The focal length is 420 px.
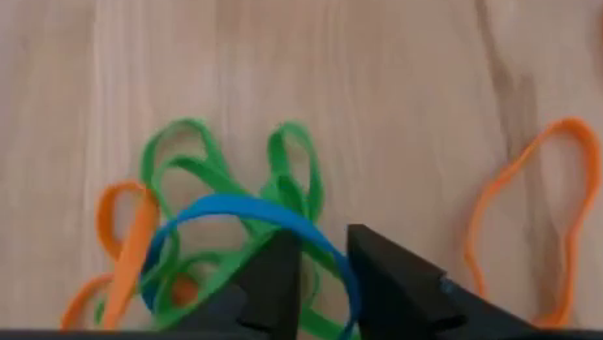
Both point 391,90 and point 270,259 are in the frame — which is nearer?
point 270,259

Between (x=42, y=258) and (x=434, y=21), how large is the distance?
0.154 meters

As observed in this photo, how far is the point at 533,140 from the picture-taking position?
0.138 m

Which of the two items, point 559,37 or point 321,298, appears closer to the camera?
point 321,298

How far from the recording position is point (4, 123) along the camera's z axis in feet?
0.470

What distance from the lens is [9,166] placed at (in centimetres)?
13.9

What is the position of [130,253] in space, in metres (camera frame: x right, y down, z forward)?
(-0.049, 0.024, 0.118)

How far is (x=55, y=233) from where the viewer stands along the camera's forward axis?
5.20 inches

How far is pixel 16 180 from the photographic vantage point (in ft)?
0.450

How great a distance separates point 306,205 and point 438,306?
0.231 feet

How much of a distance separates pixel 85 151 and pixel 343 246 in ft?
0.301

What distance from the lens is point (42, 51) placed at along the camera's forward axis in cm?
15.1

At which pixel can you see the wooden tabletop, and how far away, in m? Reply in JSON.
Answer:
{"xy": [254, 43], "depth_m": 0.151}

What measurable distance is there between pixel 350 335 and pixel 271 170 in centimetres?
5.5

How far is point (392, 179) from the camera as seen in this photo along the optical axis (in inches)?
5.36

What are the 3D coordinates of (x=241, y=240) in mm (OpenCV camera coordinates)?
(-19, 22, 130)

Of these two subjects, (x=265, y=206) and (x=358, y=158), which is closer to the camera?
(x=265, y=206)

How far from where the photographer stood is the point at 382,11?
0.154 m
